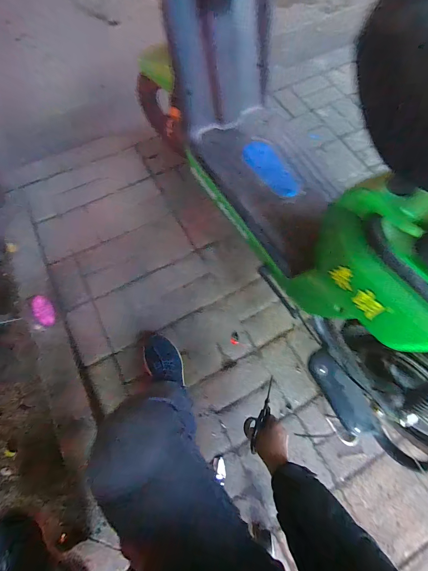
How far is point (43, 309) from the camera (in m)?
0.781
